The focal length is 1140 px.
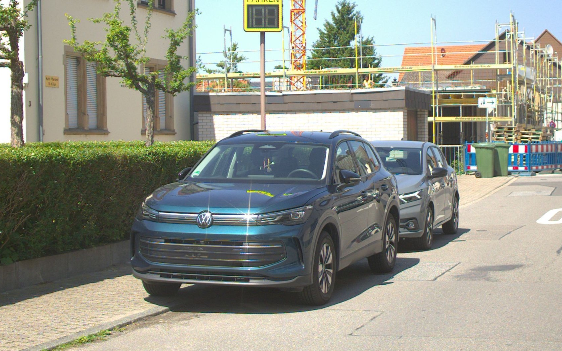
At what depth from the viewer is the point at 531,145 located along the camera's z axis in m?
37.3

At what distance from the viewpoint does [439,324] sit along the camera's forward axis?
9.77m

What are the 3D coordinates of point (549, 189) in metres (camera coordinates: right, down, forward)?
(7.11, 0.37, 30.22)

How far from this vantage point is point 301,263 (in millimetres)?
10228

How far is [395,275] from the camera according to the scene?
43.4ft

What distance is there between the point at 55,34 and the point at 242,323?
1710 centimetres

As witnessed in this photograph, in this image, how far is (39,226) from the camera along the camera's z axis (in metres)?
11.5

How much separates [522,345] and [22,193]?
5.17 metres

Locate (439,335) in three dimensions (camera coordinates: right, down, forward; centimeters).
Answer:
(127, 128, 921)

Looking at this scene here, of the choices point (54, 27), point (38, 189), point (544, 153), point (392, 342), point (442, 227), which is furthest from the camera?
point (544, 153)

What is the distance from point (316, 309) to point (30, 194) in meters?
3.04

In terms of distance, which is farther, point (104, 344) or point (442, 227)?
point (442, 227)

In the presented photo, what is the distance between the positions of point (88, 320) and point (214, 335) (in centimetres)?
119

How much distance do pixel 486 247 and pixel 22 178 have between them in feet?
24.5

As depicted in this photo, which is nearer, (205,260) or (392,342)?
(392,342)

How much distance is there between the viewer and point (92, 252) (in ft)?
41.5

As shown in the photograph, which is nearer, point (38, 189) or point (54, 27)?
point (38, 189)

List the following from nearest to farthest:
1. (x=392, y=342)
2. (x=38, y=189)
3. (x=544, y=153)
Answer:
(x=392, y=342) → (x=38, y=189) → (x=544, y=153)

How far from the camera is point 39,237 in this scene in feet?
37.7

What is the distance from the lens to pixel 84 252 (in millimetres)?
12563

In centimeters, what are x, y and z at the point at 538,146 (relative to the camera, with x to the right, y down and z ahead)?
(835, -94, 3707)

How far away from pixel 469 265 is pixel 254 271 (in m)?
4.74

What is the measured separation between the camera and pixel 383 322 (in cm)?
992
